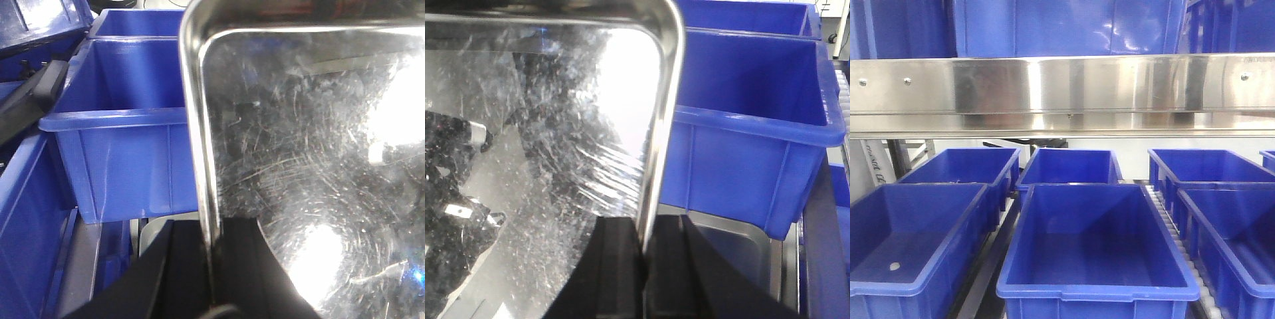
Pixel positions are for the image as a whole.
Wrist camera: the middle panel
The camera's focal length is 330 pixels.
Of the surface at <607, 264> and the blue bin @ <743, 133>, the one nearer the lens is the surface at <607, 264>.
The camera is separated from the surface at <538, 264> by 6.4 inches.
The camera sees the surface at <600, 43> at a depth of 6.5 inches.
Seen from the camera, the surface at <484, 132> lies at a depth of 7.1 inches.
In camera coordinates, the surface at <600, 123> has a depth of 6.2 inches.
